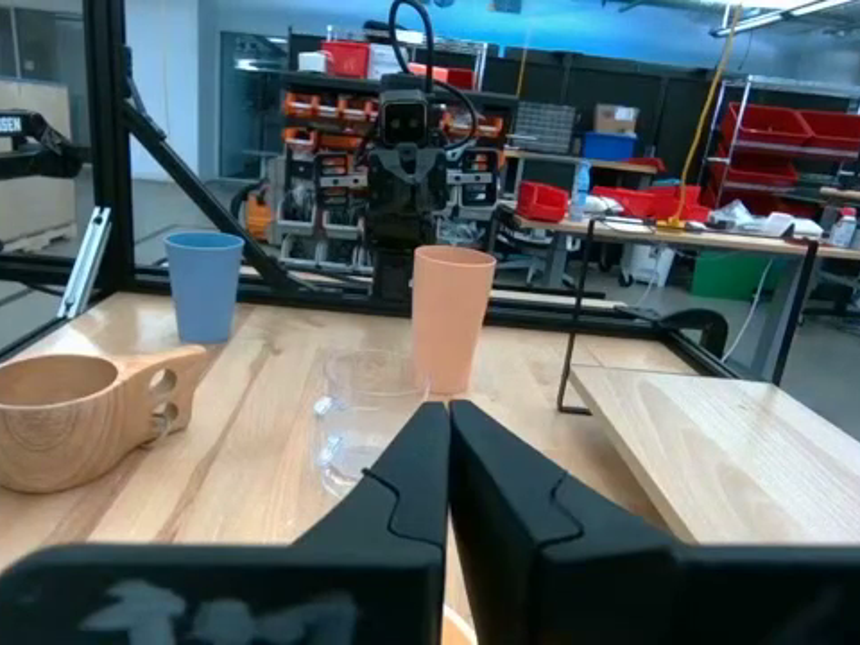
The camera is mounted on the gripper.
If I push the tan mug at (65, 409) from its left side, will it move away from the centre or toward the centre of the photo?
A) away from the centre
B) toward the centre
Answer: B) toward the centre
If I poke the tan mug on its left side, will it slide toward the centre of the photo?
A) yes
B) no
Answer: A) yes
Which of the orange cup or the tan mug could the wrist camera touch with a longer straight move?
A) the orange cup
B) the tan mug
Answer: A) the orange cup
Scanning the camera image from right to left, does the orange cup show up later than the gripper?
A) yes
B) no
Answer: B) no
